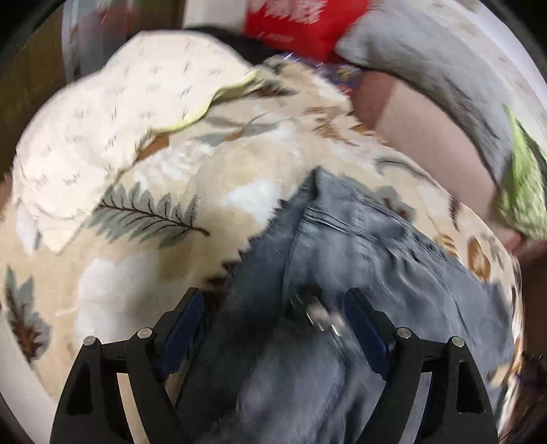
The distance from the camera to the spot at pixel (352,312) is 0.09 metres.
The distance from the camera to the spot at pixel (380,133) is 0.43 metres.
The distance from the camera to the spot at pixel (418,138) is 0.39 metres.
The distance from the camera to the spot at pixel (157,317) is 0.13 metres.
